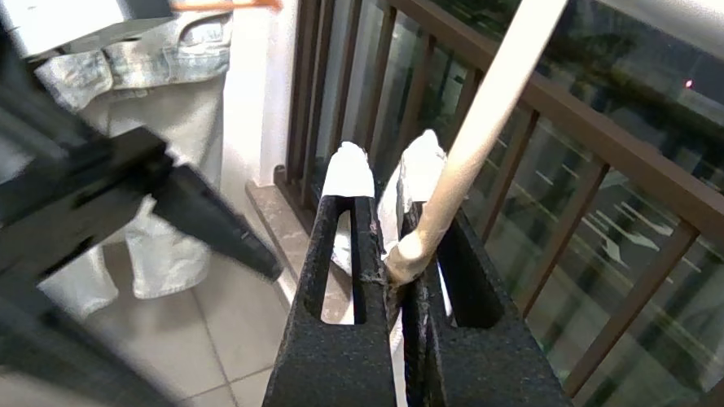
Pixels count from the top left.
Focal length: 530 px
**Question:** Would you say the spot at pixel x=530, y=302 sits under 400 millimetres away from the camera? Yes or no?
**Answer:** No

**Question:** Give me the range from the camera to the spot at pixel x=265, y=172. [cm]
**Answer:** Somewhere near 173.2 centimetres.

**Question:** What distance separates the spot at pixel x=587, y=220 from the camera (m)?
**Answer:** The camera is 0.724 metres from the spot at pixel x=587, y=220.

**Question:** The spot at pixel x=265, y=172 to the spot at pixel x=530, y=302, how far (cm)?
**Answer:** Around 109.1 centimetres, point to point.

